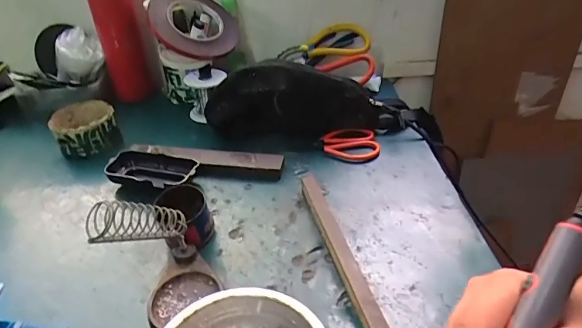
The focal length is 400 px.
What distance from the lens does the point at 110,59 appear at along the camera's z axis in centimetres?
61.7

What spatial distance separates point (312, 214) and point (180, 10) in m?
0.393

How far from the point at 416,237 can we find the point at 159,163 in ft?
1.049

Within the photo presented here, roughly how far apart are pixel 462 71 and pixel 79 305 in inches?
25.16

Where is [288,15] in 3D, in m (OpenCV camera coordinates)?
(-0.005, -0.262, 0.711)

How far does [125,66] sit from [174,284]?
386 millimetres

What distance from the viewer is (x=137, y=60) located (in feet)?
2.048

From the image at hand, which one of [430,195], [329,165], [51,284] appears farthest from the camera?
[329,165]

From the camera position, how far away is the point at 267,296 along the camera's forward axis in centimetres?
32.0

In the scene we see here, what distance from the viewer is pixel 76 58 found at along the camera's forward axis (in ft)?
1.975

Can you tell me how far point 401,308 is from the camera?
13.86 inches

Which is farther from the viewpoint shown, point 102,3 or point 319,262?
point 102,3

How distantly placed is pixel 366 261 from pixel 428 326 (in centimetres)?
8.2

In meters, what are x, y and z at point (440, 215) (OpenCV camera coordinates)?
(0.161, 0.056, 0.437)

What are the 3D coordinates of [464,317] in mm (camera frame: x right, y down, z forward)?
(92, 82, 214)

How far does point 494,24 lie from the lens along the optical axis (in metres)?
0.591

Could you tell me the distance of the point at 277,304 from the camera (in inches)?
12.50

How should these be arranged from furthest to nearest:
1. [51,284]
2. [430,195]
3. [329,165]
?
[329,165] > [430,195] > [51,284]

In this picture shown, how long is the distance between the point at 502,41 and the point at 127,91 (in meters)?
0.594

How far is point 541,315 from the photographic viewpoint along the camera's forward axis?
20.3 centimetres

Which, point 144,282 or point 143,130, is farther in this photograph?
point 143,130

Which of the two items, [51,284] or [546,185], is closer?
[51,284]

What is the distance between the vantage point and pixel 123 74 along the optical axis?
0.625 metres
